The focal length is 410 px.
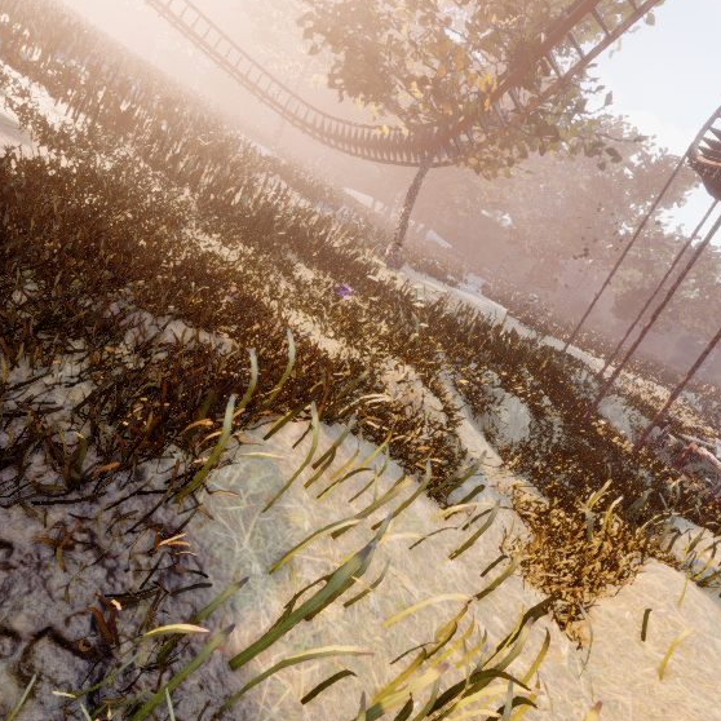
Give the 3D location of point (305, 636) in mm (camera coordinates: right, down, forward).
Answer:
(-424, 2098, 3249)

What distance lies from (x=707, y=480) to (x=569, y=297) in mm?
63759

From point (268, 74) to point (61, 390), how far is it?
36677 millimetres

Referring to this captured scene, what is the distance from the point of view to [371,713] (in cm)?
245

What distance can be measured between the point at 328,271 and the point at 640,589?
12615mm

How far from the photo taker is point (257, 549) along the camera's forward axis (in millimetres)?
3489

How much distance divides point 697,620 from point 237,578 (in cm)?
783

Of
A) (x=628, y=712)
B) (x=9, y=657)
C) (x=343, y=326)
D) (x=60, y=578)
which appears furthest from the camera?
(x=343, y=326)

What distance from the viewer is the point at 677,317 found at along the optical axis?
67.1 metres

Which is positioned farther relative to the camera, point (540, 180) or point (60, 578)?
point (540, 180)

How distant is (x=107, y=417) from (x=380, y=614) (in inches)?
125

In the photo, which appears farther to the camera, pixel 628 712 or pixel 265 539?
pixel 628 712

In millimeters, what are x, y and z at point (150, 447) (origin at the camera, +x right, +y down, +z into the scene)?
(-1748, 718, 3441)

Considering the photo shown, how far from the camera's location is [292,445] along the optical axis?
5.09m

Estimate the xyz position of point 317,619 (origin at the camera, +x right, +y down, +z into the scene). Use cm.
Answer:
(-36, 211, 347)

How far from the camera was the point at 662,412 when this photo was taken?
14.9 metres

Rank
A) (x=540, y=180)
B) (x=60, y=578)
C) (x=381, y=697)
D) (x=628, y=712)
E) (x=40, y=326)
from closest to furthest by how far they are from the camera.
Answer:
(x=60, y=578), (x=381, y=697), (x=40, y=326), (x=628, y=712), (x=540, y=180)

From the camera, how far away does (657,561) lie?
8.20 metres

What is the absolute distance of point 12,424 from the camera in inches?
118

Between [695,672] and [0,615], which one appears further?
[695,672]

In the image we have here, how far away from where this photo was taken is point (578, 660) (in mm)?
5770

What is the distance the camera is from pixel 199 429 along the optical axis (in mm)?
4126

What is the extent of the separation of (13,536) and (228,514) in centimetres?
146
